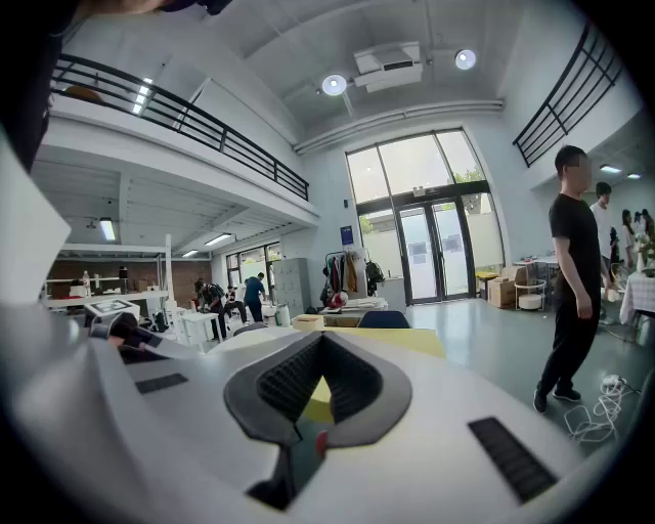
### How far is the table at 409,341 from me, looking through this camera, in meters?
0.767 meters

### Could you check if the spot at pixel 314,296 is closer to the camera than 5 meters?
Yes

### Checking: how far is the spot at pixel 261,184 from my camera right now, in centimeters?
230.2 centimeters

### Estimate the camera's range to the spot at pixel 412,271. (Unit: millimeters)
3403 millimeters

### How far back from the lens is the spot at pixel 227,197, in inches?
77.1 inches

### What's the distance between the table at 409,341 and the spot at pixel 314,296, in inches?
137.6 inches

